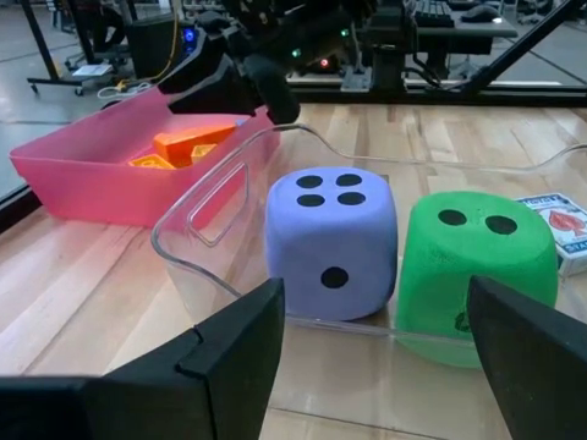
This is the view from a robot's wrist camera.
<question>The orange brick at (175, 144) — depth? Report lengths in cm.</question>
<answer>It's about 46.5 centimeters away.</answer>
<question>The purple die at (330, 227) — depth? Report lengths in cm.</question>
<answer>It's about 23.1 centimeters away.</answer>
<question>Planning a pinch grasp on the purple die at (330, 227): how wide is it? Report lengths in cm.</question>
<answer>Roughly 8.0 centimeters.</answer>
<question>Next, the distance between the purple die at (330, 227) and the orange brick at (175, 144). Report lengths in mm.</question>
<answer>About 317 millimeters apart.</answer>
